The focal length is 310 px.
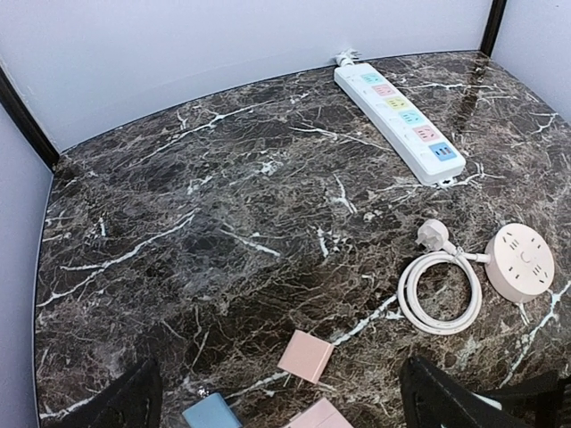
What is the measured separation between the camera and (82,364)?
293 millimetres

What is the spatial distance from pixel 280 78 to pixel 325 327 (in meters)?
0.49

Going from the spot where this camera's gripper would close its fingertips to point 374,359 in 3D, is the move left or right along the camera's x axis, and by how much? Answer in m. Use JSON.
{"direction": "right", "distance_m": 0.096}

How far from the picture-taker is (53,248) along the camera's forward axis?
0.40 metres

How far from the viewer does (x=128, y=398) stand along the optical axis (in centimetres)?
6.6

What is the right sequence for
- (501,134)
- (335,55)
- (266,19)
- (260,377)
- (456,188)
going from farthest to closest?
1. (335,55)
2. (266,19)
3. (501,134)
4. (456,188)
5. (260,377)

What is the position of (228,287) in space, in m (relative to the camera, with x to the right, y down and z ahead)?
(-0.057, 0.083, 0.342)

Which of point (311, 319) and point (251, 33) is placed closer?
point (311, 319)

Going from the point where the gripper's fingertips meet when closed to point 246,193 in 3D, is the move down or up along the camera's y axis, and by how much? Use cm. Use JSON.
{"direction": "up", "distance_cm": 8.4}

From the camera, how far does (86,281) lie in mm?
359

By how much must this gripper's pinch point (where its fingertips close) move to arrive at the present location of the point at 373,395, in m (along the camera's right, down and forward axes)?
(0.092, 0.126, 0.167)

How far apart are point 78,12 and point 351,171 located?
21.23 inches

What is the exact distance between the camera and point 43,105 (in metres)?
0.47

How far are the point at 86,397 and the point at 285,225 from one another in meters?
0.33

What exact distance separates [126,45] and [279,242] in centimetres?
45.4

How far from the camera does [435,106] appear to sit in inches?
19.80

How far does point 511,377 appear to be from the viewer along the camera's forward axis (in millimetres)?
239

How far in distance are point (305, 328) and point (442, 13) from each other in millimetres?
782

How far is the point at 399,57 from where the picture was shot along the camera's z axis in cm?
62.0

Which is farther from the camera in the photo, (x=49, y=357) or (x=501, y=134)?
(x=501, y=134)

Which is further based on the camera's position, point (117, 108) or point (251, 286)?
point (117, 108)

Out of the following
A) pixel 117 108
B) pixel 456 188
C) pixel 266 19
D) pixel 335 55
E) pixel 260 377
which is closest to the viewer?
pixel 260 377

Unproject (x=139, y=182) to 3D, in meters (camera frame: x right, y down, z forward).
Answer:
(-0.221, -0.052, 0.454)

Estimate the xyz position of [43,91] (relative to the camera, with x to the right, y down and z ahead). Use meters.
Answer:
(-0.467, -0.246, 0.449)

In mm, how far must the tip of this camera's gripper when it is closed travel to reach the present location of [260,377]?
220

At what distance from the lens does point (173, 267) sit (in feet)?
1.19

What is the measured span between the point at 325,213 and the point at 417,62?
19.30 inches
